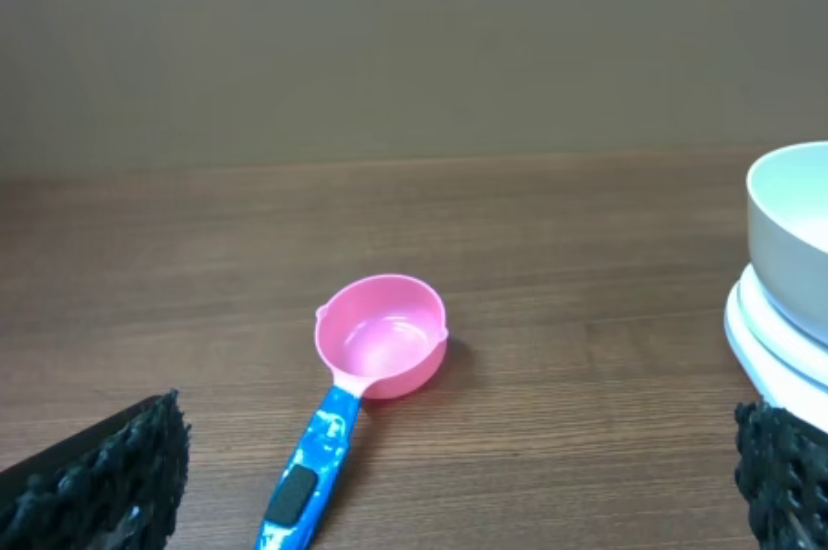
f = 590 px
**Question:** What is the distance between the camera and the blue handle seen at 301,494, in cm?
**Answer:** around 26.1 centimeters

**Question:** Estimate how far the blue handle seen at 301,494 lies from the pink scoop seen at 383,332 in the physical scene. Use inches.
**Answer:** around 4.5 inches

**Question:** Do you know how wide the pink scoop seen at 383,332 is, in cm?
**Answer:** around 7.4 centimeters

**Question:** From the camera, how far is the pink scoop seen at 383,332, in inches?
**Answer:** around 14.1 inches

